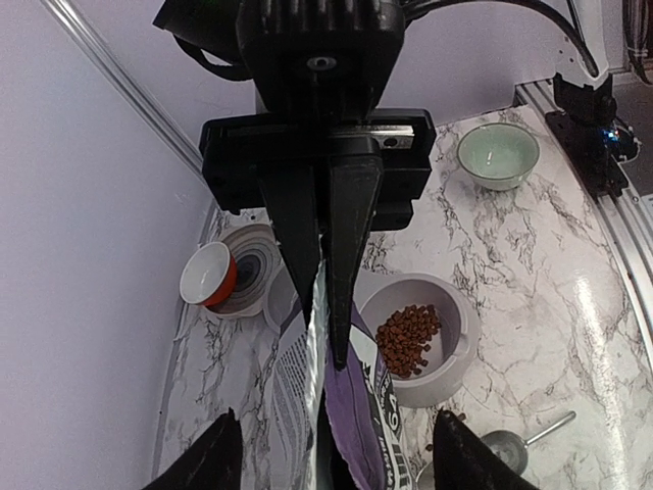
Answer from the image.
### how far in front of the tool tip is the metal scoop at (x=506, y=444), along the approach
4.4 inches

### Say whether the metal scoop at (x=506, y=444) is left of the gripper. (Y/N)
N

